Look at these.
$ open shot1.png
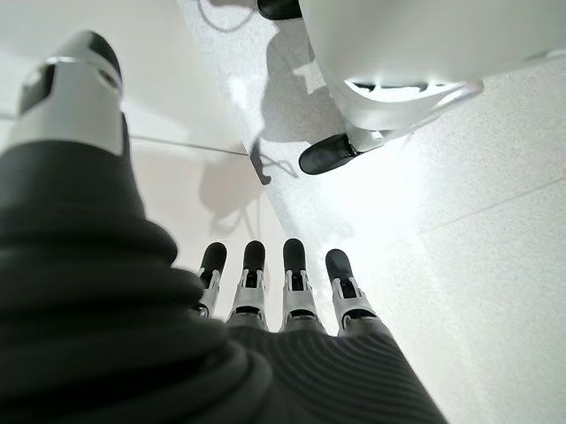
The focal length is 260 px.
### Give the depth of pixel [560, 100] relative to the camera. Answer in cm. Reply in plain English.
Depth: 47.5 centimetres.

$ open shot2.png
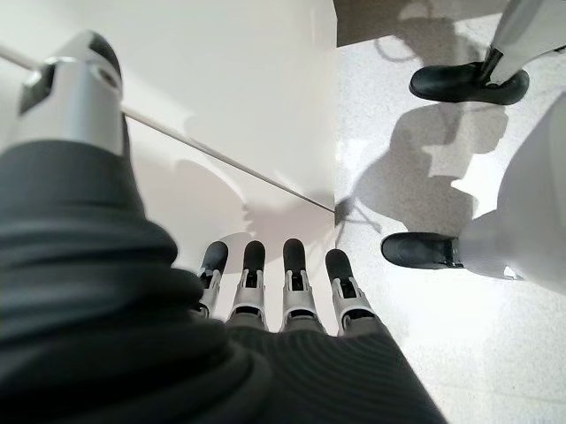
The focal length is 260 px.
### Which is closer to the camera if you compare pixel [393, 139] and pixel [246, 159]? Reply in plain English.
Pixel [246, 159], I think.

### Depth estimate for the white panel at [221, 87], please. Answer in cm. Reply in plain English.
I'd say 18.6 centimetres.

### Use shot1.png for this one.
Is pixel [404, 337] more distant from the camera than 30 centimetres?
Yes

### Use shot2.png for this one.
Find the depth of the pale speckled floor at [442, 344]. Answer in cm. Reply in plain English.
Depth: 47.5 centimetres.

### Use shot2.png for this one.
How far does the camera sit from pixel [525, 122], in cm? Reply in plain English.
It's 44.4 centimetres away.

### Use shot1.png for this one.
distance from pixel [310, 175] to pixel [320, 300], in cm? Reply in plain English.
29.9 centimetres

